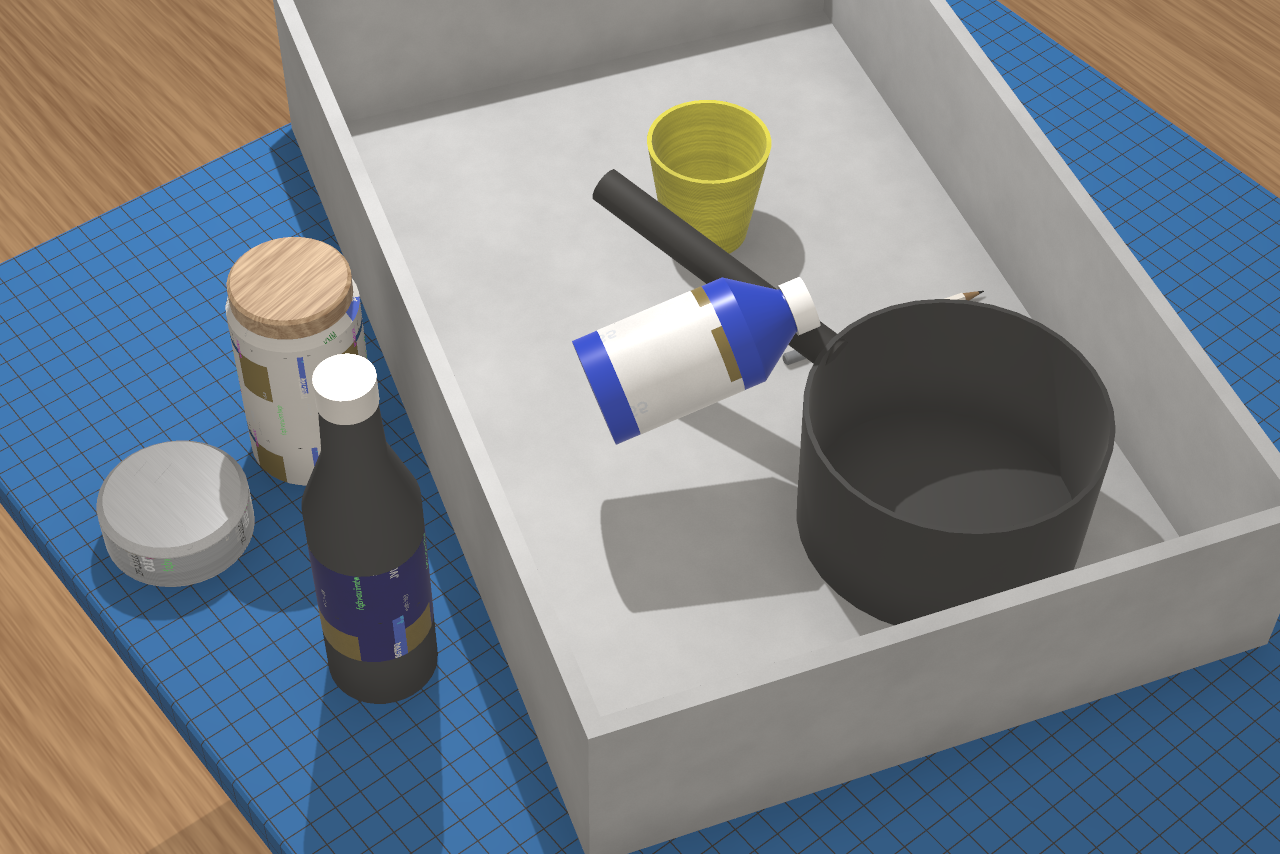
Calculate the distance from the spot at x=611, y=494 to the pot at pixel x=926, y=439. Answer in metres. No need to be exact. Just the number.
Answer:
0.2
Please tell me whether the pot at pixel x=926, y=439 or the bottle at pixel x=367, y=543 is farther from the camera.
Answer:
pot
How far is the cup at pixel x=710, y=155 from the bottle at pixel x=367, y=543? Answer in metres. No need to be exact. Just the number.
Answer:
0.4
How far is the spot at x=1072, y=153 to the spot at x=332, y=6? Answer in metres. No need to be exact. Just the number.
Answer:
0.5
Could you check if the cup at pixel x=710, y=155 is closer to the camera than 0.6 m?
Answer:
no
